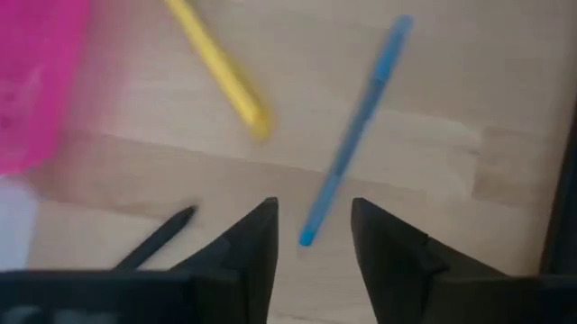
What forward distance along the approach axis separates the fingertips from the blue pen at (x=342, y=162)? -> Approx. 7.3 cm
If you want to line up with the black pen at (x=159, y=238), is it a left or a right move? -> Left
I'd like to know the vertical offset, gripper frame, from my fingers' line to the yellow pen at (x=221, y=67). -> Up 4.6 cm
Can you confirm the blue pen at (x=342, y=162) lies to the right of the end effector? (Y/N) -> Y
